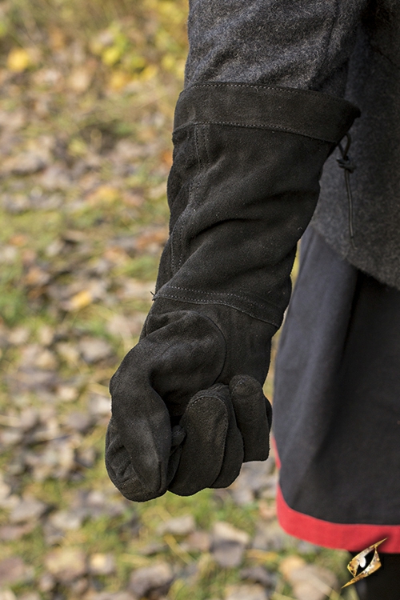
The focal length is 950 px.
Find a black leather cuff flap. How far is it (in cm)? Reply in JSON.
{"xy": [267, 109], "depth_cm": 70.8}
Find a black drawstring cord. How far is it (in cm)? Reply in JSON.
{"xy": [348, 170], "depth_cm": 80.6}
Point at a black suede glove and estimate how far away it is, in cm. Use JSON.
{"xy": [221, 285], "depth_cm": 72.4}
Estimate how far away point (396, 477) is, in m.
0.88
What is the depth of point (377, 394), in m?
0.86
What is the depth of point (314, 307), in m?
0.91
